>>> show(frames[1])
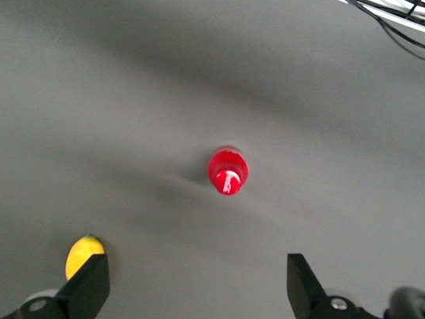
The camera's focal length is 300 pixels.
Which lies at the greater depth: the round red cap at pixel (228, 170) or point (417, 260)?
Point (417, 260) lies farther out.

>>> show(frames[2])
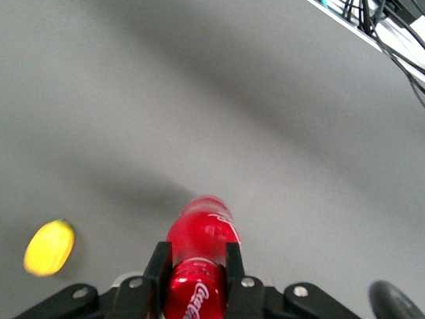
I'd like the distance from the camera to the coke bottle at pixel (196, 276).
0.122 metres from the camera.

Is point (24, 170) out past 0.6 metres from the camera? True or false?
False.

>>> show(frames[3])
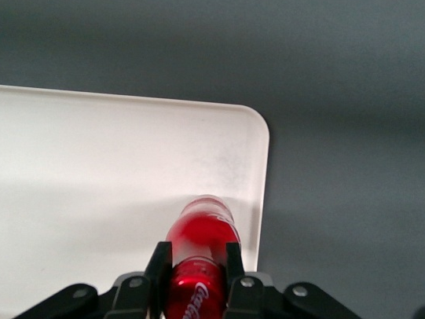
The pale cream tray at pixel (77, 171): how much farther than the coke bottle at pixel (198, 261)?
It's 0.205 metres farther away.

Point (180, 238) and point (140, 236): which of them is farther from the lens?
Point (140, 236), it's more distant.

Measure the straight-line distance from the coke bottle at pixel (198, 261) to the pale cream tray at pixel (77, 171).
About 0.253 metres.

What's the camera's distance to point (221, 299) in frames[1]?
0.509 metres or so.

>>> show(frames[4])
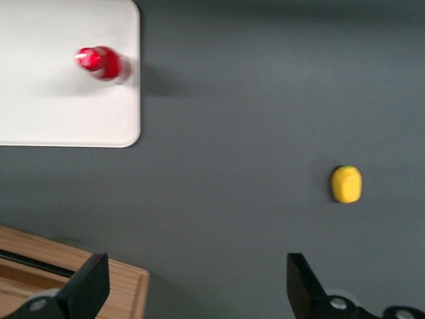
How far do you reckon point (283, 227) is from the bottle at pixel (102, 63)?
0.483 metres or so.

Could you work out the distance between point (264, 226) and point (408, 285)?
~0.409 metres

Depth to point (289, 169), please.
Its depth is about 0.627 metres.

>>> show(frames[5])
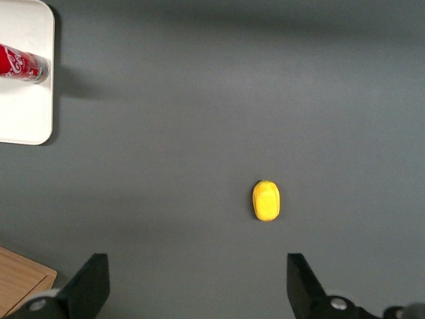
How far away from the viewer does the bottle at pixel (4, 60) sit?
It's 0.451 metres away.

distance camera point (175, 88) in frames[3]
Close to 0.338 metres.

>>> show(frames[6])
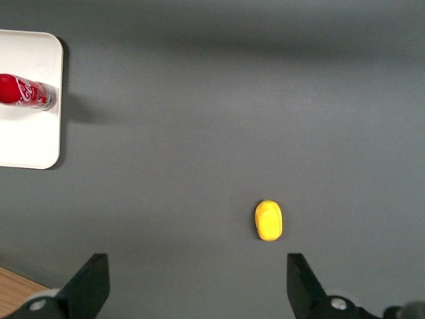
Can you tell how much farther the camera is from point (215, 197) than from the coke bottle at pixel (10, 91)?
By about 0.144 metres.

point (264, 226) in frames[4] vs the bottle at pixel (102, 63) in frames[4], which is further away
Point (264, 226) in frames[4].

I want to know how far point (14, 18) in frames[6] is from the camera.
I'd estimate 0.583 metres.

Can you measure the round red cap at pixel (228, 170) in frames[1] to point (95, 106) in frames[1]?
0.286 metres

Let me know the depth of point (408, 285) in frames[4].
Roughly 0.733 metres from the viewpoint.

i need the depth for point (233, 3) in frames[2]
Its depth is about 0.453 metres.

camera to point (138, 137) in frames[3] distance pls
Its depth is about 0.338 metres.

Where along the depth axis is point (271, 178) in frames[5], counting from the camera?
Roughly 0.610 metres.

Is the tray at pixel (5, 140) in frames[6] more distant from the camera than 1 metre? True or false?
False.

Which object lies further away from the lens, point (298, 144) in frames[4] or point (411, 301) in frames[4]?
The more distant is point (411, 301) in frames[4].

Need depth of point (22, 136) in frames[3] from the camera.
The depth is 0.342 metres.

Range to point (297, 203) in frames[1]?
Its depth is about 0.489 metres.

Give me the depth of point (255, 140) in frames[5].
Close to 0.598 metres.

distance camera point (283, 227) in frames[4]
It's roughly 0.655 metres from the lens.

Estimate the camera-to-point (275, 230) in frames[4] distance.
I'd estimate 0.654 metres.

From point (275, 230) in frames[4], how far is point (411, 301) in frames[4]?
About 0.421 metres apart.

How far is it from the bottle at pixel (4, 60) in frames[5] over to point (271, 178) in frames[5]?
It's about 0.496 metres.

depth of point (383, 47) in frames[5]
I'd estimate 0.577 metres.

